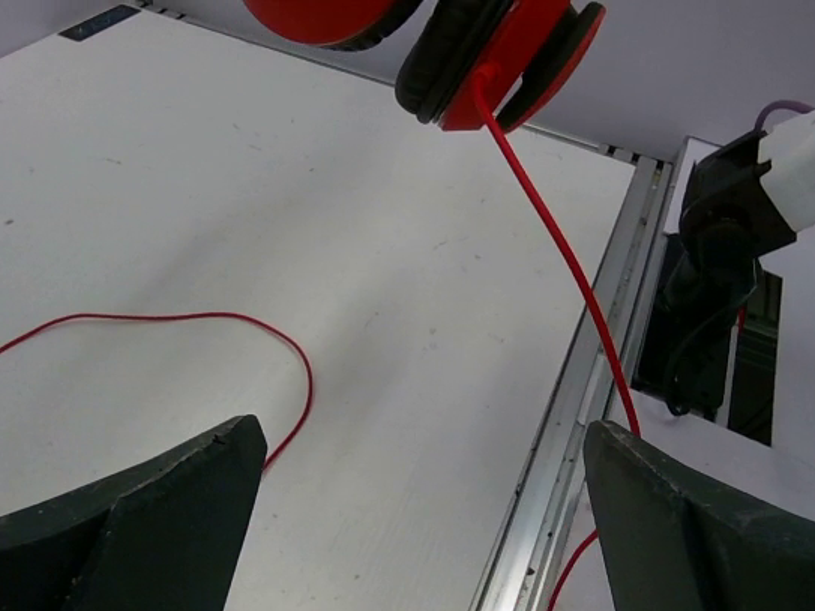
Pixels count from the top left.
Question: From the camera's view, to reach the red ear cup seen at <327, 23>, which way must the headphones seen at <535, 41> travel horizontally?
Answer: left

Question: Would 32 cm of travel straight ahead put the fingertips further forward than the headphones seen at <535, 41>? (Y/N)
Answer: Y

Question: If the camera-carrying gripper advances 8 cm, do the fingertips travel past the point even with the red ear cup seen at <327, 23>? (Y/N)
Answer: N

